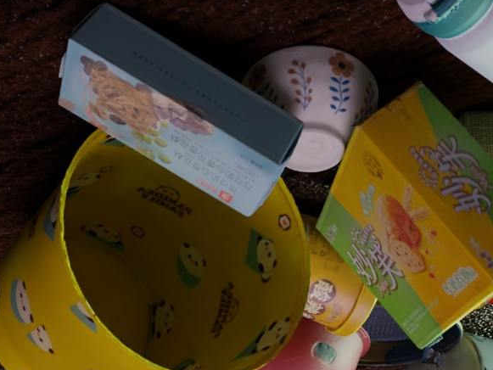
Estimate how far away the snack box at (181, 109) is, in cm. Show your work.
Edges: (68, 44), (281, 173)
True size ≈ 18.5 cm
Apparent size = √((281 - 68)² + (173 - 44)²) = 249 px
Focal length ≈ 780 px
Depth = focal length · true size / apparent size = 780 · 18.5 / 249 = 58.0 cm
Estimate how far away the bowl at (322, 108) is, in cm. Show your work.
Edges: (276, 50), (334, 166)
True size ≈ 10.5 cm
Apparent size = √((334 - 276)² + (166 - 50)²) = 130 px
Depth = focal length · true size / apparent size = 780 · 10.5 / 130 = 63.0 cm
